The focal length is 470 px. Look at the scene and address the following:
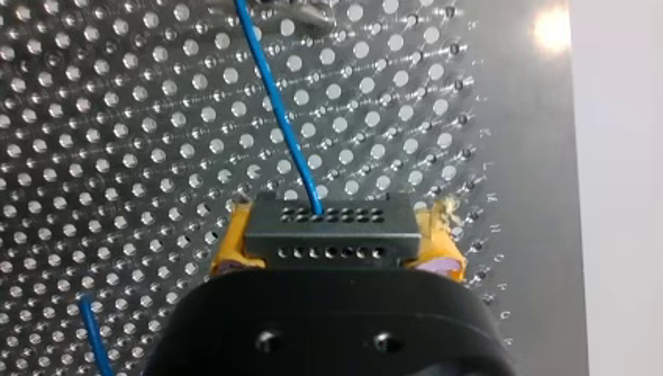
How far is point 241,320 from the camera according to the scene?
0.076m

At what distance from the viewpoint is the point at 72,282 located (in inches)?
13.39

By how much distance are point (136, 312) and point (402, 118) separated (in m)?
0.234

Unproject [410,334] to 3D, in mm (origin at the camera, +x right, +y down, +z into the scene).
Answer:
(13, 22, 73)

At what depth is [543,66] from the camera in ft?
0.863

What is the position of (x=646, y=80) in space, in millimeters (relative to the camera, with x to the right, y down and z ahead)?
(178, -64, 264)

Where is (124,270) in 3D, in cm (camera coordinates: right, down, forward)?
(-14.6, 5.4, 33.3)

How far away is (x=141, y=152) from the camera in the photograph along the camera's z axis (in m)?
0.306

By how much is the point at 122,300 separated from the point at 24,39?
0.607 feet

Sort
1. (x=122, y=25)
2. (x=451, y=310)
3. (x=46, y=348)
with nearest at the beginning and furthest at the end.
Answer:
(x=451, y=310), (x=122, y=25), (x=46, y=348)

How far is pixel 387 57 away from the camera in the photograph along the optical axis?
0.892 feet

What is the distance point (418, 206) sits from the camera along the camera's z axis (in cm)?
29.5

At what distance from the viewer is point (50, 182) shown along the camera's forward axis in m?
0.320

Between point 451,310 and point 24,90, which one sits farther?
point 24,90

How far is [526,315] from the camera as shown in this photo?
305 millimetres

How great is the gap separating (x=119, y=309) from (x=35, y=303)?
0.071 metres

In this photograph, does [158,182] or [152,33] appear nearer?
[152,33]

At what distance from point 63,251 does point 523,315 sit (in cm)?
31.8

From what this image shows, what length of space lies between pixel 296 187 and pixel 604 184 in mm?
186

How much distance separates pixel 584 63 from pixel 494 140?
0.206 ft

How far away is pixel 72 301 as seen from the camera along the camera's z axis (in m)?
0.345

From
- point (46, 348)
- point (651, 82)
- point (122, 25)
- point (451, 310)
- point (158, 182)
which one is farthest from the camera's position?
point (46, 348)
